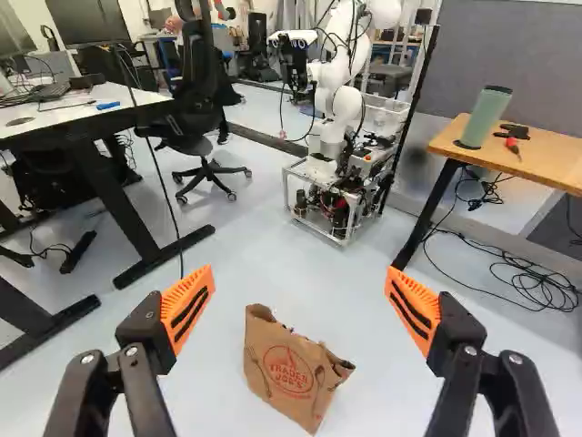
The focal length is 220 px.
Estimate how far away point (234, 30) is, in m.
5.472
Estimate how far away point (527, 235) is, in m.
1.225
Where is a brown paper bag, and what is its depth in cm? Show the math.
Location: (293, 371)
Opposite edges: (243, 340), (332, 399)
Size in the image = √((332 - 243)² + (399 - 340)²) = 107 px
Real size ≈ 33.1 cm
Distance = focal length · real size / size in the image = 220 · 33.1 / 107 = 68.1 cm
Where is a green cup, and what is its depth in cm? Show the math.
Location: (485, 116)
Opposite edges: (472, 111), (494, 123)
Size in the image = √((494 - 472)² + (123 - 111)²) = 25 px
Real size ≈ 8.2 cm
Distance = focal length · real size / size in the image = 220 · 8.2 / 25 = 72.2 cm
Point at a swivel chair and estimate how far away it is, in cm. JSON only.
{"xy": [195, 137], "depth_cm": 155.6}
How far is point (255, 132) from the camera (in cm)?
284.9
